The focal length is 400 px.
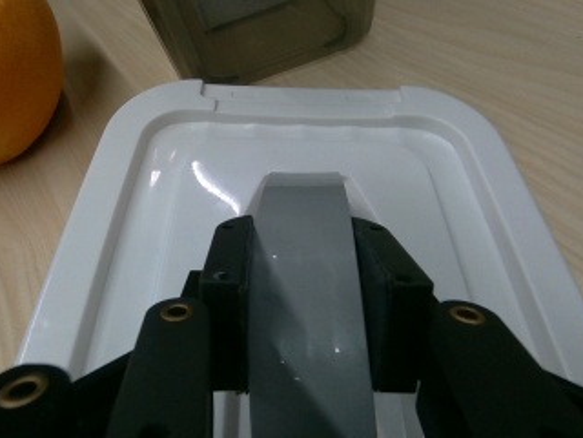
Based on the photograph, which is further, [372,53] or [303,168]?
[372,53]

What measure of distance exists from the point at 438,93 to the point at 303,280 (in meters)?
0.138

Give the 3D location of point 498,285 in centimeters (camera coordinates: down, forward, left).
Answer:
(2.0, 12.6, -6.3)

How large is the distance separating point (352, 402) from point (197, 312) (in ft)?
0.105

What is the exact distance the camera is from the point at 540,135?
195 mm

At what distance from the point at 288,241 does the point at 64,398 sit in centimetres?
5.0

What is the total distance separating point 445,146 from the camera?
0.565 ft

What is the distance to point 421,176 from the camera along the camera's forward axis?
0.514ft

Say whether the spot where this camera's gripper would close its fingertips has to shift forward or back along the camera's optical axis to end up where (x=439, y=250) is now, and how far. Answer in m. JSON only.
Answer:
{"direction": "forward", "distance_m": 0.021}

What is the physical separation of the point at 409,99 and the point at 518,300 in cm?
9.8

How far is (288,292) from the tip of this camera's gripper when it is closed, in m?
0.032

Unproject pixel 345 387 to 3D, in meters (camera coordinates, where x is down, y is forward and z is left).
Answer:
(0.031, 0.073, -0.010)

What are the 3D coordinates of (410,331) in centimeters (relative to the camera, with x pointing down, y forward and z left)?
(2.1, 7.5, -2.2)

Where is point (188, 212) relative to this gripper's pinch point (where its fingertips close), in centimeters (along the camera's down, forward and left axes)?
(-1.1, 2.4, 3.6)

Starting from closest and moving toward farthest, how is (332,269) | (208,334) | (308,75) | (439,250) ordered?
(208,334), (332,269), (439,250), (308,75)

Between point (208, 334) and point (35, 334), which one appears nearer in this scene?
point (208, 334)

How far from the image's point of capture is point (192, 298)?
7.2 cm

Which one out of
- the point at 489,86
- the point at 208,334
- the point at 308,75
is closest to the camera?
the point at 208,334

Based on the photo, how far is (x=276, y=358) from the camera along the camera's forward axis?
75 millimetres

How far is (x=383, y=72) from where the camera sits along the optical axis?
0.235 metres

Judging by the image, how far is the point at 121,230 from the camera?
0.423 feet

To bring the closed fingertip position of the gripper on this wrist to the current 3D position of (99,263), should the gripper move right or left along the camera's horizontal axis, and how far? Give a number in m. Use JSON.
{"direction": "left", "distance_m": 0.056}

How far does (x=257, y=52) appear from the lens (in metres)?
0.225

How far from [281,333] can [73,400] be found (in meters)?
0.038

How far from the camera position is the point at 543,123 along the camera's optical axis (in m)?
0.199

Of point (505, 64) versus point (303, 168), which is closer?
point (303, 168)

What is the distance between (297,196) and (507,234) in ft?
0.243
